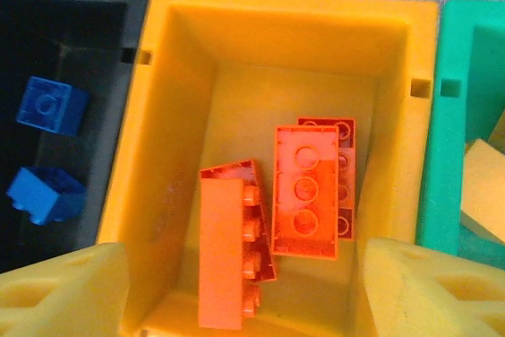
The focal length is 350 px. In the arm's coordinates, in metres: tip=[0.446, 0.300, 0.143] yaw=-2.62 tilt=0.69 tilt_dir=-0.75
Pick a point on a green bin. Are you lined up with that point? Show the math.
Green bin: pixel (456, 27)
Spot straight below the gripper: (284, 231)
Error right in the picture ≈ 0.072 m
Error up in the picture ≈ 0.076 m
Picture right, in the arm's axes = (cos(yaw), sin(yaw)) = (cos(-2.62), sin(-2.62)) = (-0.867, -0.498)
Picture up, in the arm's axes = (-sin(yaw), cos(yaw)) = (0.498, -0.867)
Move = error right × picture right + error up × picture up = 0.072 × (-0.867, -0.498) + 0.076 × (0.498, -0.867) = (-0.025, -0.102) m
Target = tip + move = (0.446, 0.300) + (-0.025, -0.102) = (0.421, 0.198) m
Distance to move = √((-0.025)² + (-0.102)²) = 0.105 m
Lined up (within 0.02 m)? 0.105 ≥ 0.02, so no
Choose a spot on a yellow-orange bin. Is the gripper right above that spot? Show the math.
Yellow-orange bin: pixel (286, 9)
Spot straight below the gripper: (284, 231)
Error right in the picture ≈ 0.010 m
Error up in the picture ≈ 0.091 m
Picture right, in the arm's axes = (cos(yaw), sin(yaw)) = (cos(-2.62), sin(-2.62)) = (-0.867, -0.498)
Picture up, in the arm's axes = (-sin(yaw), cos(yaw)) = (0.498, -0.867)
Move = error right × picture right + error up × picture up = 0.010 × (-0.867, -0.498) + 0.091 × (0.498, -0.867) = (0.037, -0.084) m
Target = tip + move = (0.446, 0.300) + (0.037, -0.084) = (0.483, 0.216) m
Distance to move = √(0.037² + (-0.084)²) = 0.092 m
Lined up (within 0.02 m)? 0.092 ≥ 0.02, so no
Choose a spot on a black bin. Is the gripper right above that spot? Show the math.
Black bin: pixel (8, 9)
Spot straight below the gripper: (284, 231)
Error right in the picture ≈ -0.145 m
Error up in the picture ≈ 0.121 m
Picture right, in the arm's axes = (cos(yaw), sin(yaw)) = (cos(-2.62), sin(-2.62)) = (-0.867, -0.498)
Picture up, in the arm's axes = (-sin(yaw), cos(yaw)) = (0.498, -0.867)
Move = error right × picture right + error up × picture up = -0.145 × (-0.867, -0.498) + 0.121 × (0.498, -0.867) = (0.186, -0.033) m
Target = tip + move = (0.446, 0.300) + (0.186, -0.033) = (0.632, 0.267) m
Distance to move = √(0.186² + (-0.033)²) = 0.189 m
Lined up (within 0.02 m)? 0.189 ≥ 0.02, so no
